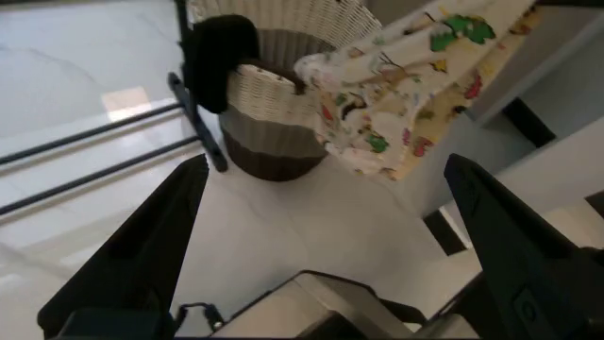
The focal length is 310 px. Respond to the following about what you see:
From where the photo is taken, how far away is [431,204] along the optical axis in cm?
110.1

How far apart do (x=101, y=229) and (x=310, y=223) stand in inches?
22.45

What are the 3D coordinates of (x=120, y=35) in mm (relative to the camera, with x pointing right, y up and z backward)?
(-659, 509, -1124)

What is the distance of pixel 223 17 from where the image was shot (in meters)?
0.541

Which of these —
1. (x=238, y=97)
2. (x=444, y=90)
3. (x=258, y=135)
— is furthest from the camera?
(x=258, y=135)

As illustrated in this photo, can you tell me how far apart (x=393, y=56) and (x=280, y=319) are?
1.573 feet

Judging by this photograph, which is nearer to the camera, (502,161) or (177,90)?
(177,90)

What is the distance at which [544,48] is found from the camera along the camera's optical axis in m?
1.106

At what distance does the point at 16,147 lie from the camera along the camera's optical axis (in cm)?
84.9

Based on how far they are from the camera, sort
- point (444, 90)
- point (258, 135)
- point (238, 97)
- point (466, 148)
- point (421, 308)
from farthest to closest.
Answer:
point (466, 148)
point (421, 308)
point (258, 135)
point (238, 97)
point (444, 90)

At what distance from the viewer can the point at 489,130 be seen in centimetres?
138.0

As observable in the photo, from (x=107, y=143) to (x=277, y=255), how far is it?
609 millimetres

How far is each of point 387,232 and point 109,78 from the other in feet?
3.467

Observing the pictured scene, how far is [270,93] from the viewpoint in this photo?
61.5 centimetres

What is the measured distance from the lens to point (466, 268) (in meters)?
1.006

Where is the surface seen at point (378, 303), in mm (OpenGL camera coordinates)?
(163, -266, -629)

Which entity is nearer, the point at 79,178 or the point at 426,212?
the point at 79,178

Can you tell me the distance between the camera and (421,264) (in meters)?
0.977

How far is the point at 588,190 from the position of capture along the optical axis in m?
0.635

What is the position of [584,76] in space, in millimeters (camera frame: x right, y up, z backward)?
(1142, 391, -1222)

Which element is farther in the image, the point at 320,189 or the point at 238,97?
the point at 320,189

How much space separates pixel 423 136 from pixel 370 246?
688 millimetres

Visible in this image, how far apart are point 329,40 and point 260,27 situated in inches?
7.64
